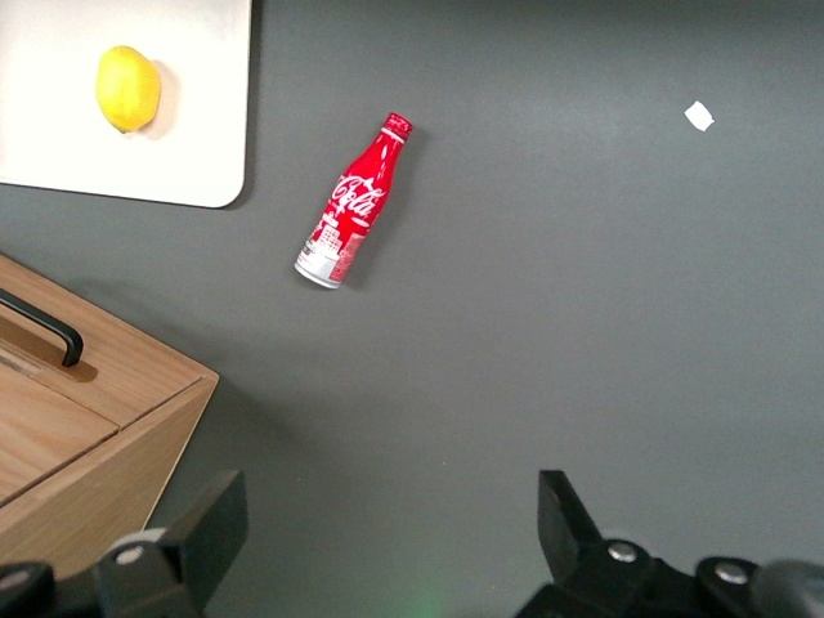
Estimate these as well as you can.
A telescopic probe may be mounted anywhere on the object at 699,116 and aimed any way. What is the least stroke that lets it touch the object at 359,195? 11.3 in
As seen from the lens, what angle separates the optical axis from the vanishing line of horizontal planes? 79°
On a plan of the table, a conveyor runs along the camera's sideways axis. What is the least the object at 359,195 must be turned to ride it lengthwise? 60°
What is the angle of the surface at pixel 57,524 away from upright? 1°
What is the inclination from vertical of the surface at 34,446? 1°
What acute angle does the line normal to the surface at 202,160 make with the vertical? 0°
